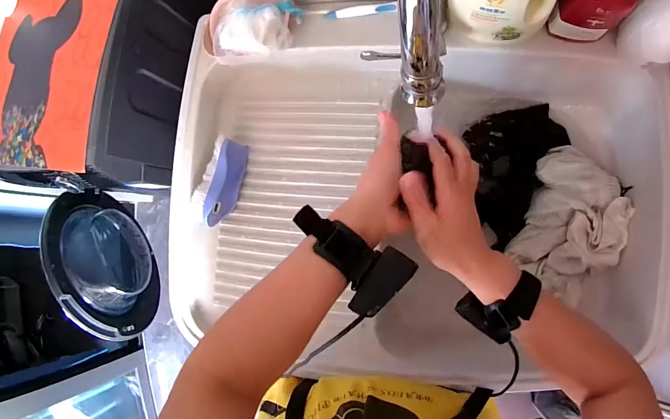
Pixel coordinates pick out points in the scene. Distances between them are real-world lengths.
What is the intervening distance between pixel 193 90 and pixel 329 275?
16.53 inches

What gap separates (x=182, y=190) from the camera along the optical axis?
0.593m

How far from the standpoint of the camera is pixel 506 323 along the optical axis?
34.8cm

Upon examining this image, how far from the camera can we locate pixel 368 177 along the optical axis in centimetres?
37.1

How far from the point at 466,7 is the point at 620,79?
301 millimetres

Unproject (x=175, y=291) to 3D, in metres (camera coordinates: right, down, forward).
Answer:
(-0.267, 0.140, 0.606)

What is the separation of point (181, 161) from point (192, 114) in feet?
0.256

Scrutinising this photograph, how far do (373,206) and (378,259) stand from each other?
5.0 centimetres

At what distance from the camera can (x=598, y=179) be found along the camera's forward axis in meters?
0.548

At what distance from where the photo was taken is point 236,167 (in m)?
0.598

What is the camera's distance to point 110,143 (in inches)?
23.43

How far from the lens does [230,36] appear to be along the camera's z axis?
20.42 inches

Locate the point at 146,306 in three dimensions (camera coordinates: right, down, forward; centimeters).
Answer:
(-58.6, 31.2, 108.6)

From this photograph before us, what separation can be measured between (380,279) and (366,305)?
0.092 ft

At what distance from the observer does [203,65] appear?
1.941 feet

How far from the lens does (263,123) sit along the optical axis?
0.635 metres

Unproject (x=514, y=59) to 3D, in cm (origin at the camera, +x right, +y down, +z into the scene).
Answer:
(28.0, -23.4, 53.7)
